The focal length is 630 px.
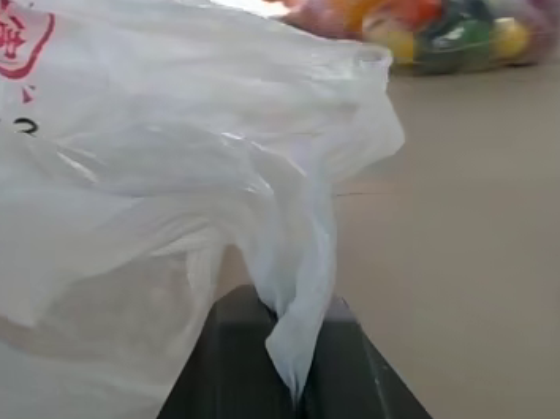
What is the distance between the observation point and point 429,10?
0.443 metres

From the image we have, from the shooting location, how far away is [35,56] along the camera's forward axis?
0.170 meters

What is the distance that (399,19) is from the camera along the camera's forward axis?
0.436m

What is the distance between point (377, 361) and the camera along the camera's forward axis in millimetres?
69

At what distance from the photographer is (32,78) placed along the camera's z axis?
0.165 metres

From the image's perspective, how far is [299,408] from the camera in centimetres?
6.4

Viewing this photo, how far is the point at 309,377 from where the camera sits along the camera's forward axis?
66 millimetres

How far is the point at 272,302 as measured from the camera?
77mm

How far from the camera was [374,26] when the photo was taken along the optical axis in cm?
44.1
